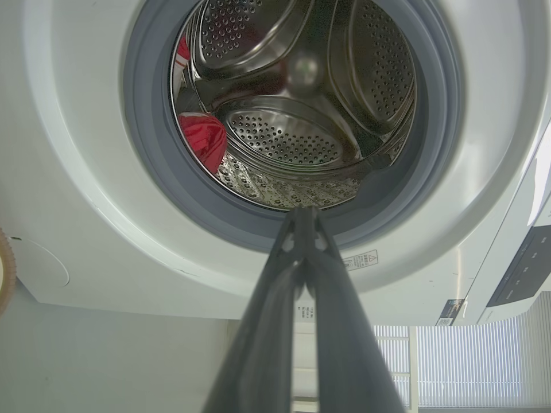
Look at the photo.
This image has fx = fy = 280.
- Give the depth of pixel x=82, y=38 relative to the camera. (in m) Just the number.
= 0.28
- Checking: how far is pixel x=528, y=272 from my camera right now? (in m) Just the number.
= 0.35
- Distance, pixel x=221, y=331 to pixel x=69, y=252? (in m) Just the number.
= 1.24
